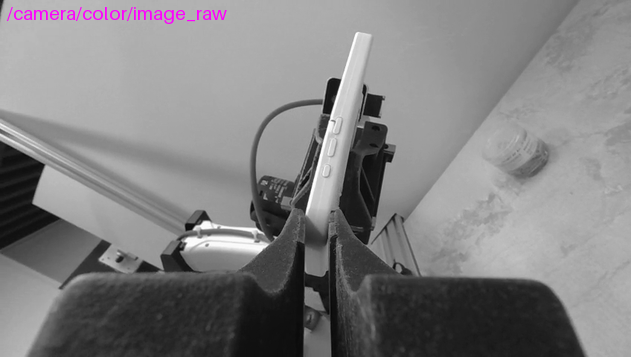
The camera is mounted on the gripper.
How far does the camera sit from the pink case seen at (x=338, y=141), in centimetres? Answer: 15.4 cm
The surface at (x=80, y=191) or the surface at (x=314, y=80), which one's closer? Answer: The surface at (x=314, y=80)
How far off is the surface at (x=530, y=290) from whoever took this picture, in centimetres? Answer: 3.5 cm
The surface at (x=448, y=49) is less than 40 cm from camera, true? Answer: Nope
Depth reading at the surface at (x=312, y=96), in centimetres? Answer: 64.4 cm
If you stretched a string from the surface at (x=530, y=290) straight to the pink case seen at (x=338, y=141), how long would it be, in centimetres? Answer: 12.5 cm
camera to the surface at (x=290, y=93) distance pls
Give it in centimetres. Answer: 64.7 cm
